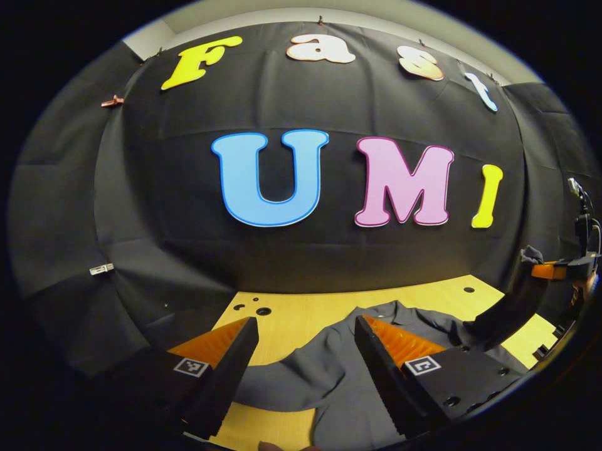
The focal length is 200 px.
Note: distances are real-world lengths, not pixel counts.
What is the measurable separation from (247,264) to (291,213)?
26.8 cm

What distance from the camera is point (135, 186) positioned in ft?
1.733

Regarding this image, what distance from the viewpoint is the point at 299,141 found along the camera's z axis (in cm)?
52.4

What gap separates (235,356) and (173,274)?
711 millimetres

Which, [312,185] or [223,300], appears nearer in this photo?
[312,185]

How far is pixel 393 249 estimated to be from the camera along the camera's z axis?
640mm

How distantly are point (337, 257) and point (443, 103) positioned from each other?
2.607 feet

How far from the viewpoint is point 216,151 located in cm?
52.0

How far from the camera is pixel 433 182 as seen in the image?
0.549 meters

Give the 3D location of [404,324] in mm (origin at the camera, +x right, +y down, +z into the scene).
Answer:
(320, 345, 491)

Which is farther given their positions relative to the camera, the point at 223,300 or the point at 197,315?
the point at 223,300

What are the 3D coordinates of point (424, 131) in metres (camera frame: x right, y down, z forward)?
(0.410, -0.364, 0.511)

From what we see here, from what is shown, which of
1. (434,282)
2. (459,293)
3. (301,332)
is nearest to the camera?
(301,332)

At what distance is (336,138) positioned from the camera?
526 millimetres

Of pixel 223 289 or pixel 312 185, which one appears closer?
pixel 312 185

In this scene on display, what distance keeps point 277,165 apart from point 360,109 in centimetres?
32.7

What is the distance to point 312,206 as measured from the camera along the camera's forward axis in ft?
1.903

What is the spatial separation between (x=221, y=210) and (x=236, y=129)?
286 millimetres

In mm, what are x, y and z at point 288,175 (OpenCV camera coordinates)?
(-37, -164, 556)

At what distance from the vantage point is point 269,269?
68.7cm

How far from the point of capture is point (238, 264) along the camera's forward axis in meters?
0.673

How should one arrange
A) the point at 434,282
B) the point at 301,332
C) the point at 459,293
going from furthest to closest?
1. the point at 434,282
2. the point at 459,293
3. the point at 301,332

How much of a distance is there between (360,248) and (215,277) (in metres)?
0.553
